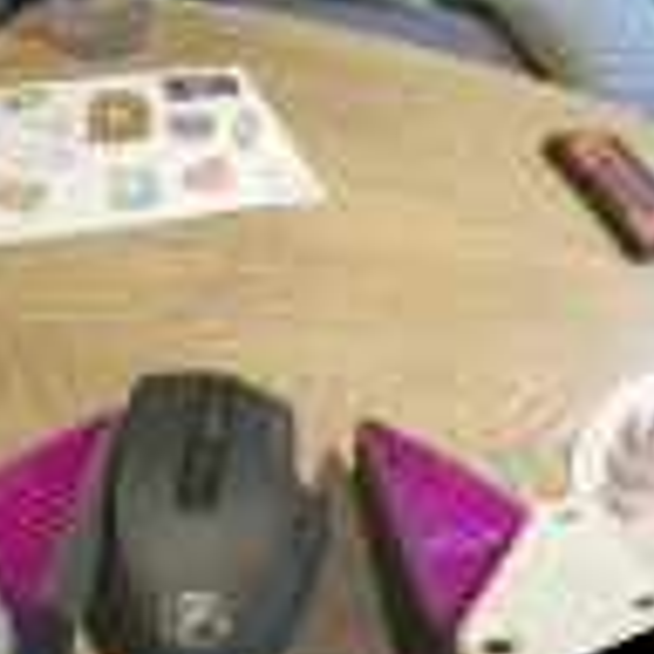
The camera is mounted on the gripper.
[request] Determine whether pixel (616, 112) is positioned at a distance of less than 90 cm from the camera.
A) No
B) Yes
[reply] B
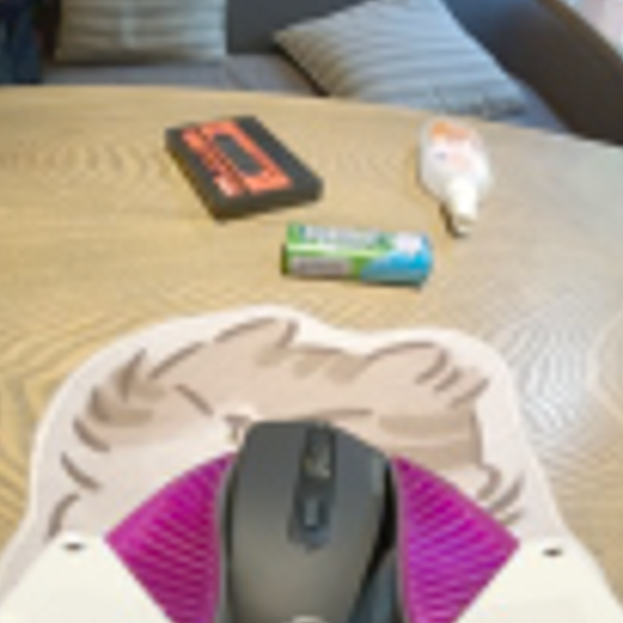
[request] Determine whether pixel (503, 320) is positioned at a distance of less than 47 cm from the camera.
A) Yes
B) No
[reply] A
